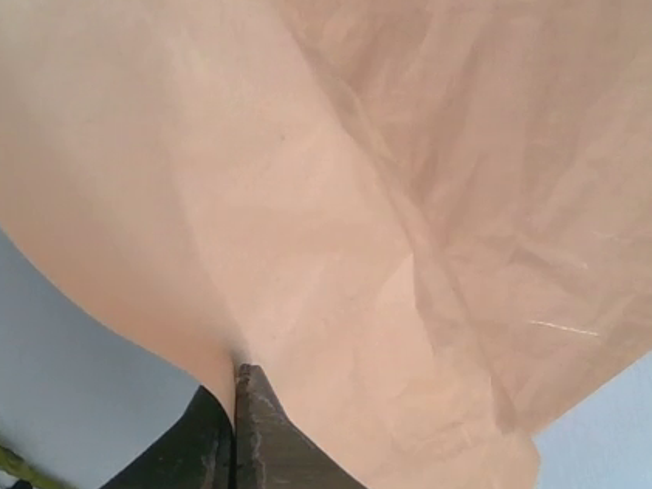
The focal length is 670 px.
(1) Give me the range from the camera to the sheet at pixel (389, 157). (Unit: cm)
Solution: ~30.3cm
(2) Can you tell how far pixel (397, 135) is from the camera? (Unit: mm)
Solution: ~305mm
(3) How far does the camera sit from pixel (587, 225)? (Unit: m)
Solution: ~0.337m
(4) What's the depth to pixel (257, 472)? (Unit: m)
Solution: ~0.084m
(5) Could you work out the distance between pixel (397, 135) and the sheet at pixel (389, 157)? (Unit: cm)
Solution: ~1.1cm
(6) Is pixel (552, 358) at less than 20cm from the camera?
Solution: nope
